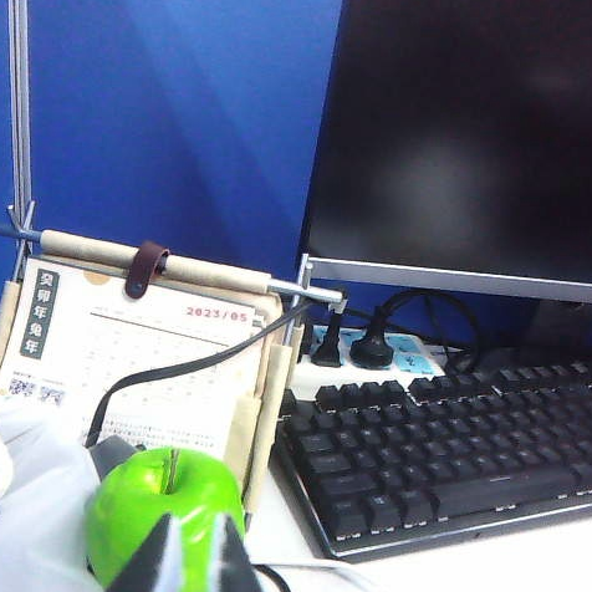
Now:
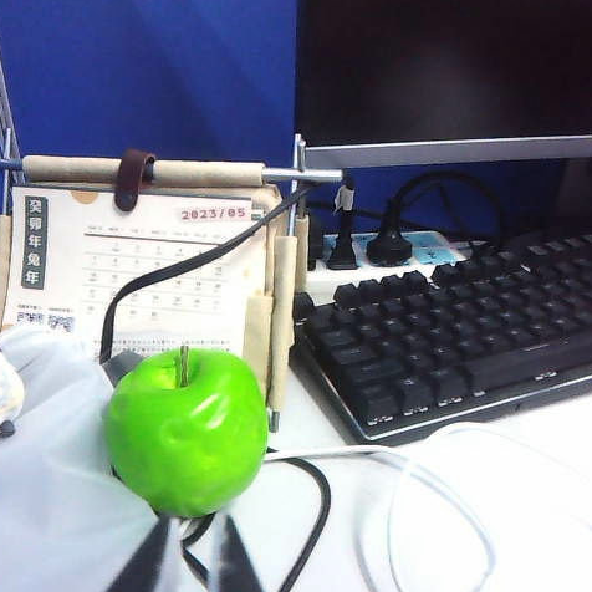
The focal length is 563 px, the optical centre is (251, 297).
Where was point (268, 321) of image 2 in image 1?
[253, 422]
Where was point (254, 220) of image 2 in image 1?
[254, 327]
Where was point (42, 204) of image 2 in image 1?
[54, 279]
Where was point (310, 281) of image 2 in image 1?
[294, 376]
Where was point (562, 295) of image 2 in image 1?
[528, 426]
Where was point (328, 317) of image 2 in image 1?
[309, 419]
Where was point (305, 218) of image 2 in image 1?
[301, 326]
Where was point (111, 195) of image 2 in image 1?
[122, 281]
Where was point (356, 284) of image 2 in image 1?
[338, 387]
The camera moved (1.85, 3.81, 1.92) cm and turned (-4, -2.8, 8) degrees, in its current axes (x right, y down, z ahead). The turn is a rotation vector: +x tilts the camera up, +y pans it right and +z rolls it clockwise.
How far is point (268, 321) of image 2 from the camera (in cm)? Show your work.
Match in image 1: (253, 422)
Lens distortion: small
Corrected for the turn = (253, 422) rotated by (4, 2.8, -8) degrees = (295, 378)
Parallax in y = 378 − 321 = 57 px
Pixels from centre = 378 − 297 = 81 px
Depth = (focal length × move down − pixels from centre × move ahead) ÷ parallax = (563 × 3.81 − 81 × 1.92) ÷ 57 = (2145.03 − 155.52) ÷ 57 = 1989.51 ÷ 57 = 34.9 cm
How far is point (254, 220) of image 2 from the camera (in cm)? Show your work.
Match in image 1: (254, 327)
Lens distortion: small
Corrected for the turn = (254, 327) rotated by (4, 2.8, -8) degrees = (283, 285)
Parallax in y = 285 − 220 = 65 px
Pixels from centre = 285 − 297 = -12 px
Depth = (focal length × move down − pixels from centre × move ahead) ÷ parallax = (563 × 3.81 − (-12) × 1.92) ÷ 65 = (2145.03 − (-23.04)) ÷ 65 = 2168.07 ÷ 65 = 33.4 cm
